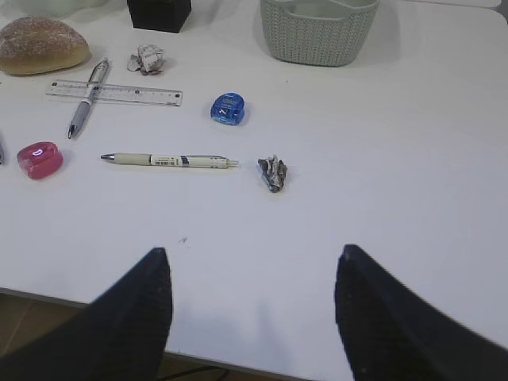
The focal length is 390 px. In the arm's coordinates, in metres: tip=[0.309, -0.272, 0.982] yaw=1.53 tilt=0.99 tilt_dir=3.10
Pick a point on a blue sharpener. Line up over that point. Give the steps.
Blue sharpener: pixel (228, 111)
Going straight down, the gripper lands at: (246, 356)
Offset right in the picture ~ -0.022 m
Offset up in the picture ~ 0.263 m
Picture right, in the arm's axes = (cos(yaw), sin(yaw)) = (cos(1.53), sin(1.53)) = (0.041, 0.999)
Picture up, in the arm's axes = (-sin(yaw), cos(yaw)) = (-0.999, 0.041)
Move = offset right * picture right + offset up * picture up = -0.022 * (0.041, 0.999) + 0.263 * (-0.999, 0.041) = (-0.264, -0.011) m
Target = tip + move = (0.309, -0.272) + (-0.264, -0.011) = (0.045, -0.283) m
Distance to move = sqrt((-0.264)**2 + (-0.011)**2) = 0.264 m
Already lined up (within 0.02 m)? 0.264 >= 0.02, so no
